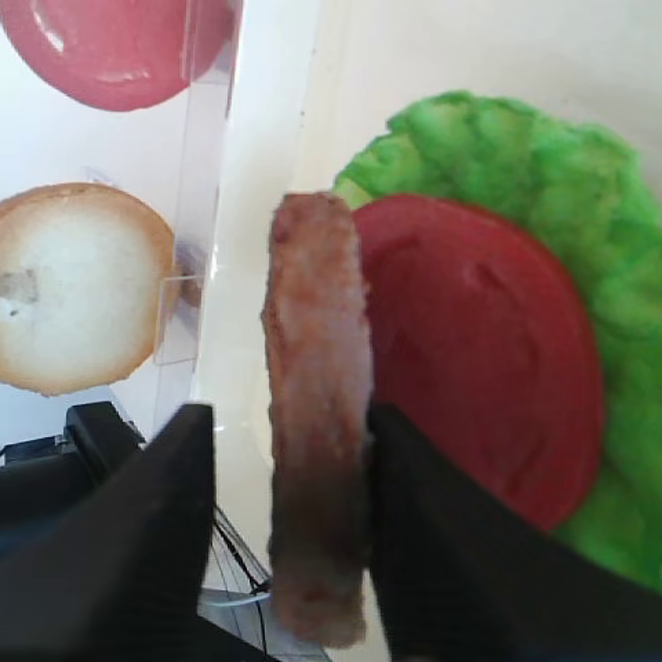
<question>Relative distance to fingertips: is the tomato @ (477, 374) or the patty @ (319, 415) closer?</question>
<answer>The patty</answer>
